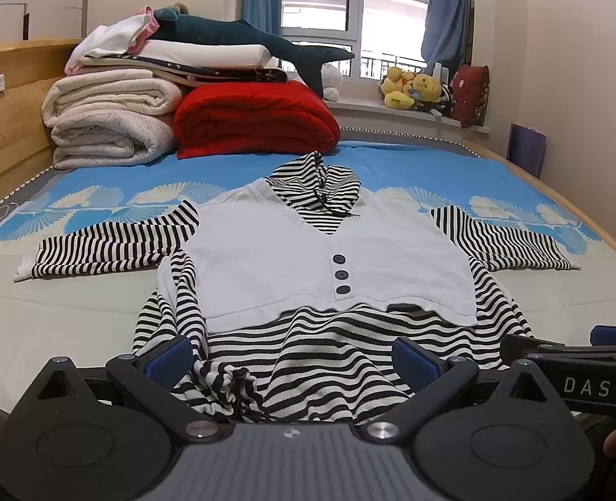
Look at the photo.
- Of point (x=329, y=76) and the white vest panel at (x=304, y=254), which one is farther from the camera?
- point (x=329, y=76)
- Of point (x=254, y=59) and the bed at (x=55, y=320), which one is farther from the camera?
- point (x=254, y=59)
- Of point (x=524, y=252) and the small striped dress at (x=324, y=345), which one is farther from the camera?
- point (x=524, y=252)
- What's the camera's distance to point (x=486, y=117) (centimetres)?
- 145.3 centimetres
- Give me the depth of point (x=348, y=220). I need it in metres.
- 0.624 metres
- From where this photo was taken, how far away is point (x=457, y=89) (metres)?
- 1.488 metres
